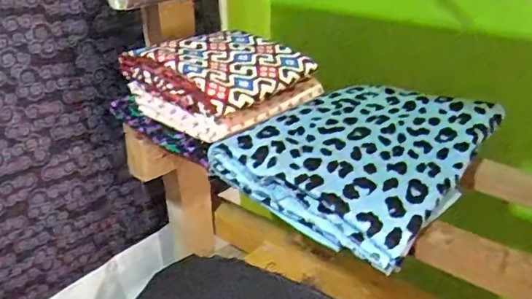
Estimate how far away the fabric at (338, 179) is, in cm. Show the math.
Endpoints: (212, 143), (407, 254)
Real size ~ 23.6 cm
Apparent size = sqrt((407 - 212)**2 + (254 - 143)**2) = 224 px
Focal length ~ 510 px
Depth = focal length * real size / apparent size = 510 * 23.6 / 224 = 53.7 cm
